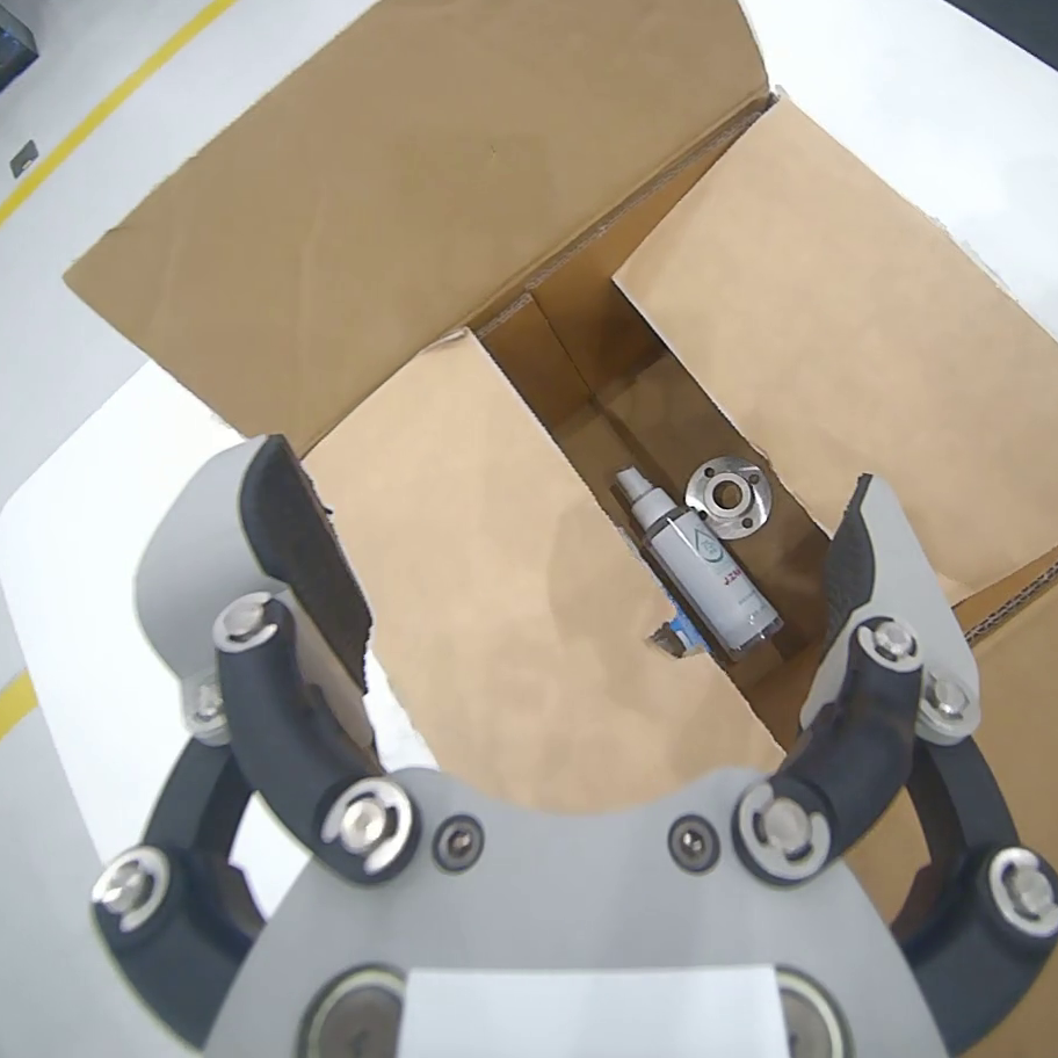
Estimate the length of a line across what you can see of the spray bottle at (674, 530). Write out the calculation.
Physical size ≈ 13.4 cm
Endpoints: (626, 468), (758, 640)
Apparent size = √((758 - 626)² + (640 - 468)²) = 217 px
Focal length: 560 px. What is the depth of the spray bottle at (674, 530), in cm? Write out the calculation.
Distance = focal length · physical size / apparent size = 560 · 13.4 / 217 = 34.6 cm
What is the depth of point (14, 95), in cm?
180.1
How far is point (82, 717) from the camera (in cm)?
44.8
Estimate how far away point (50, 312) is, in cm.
147.4
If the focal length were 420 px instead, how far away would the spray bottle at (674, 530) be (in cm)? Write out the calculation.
Distance = focal length · physical size / apparent size = 420 · 13.4 / 217 = 25.9 cm
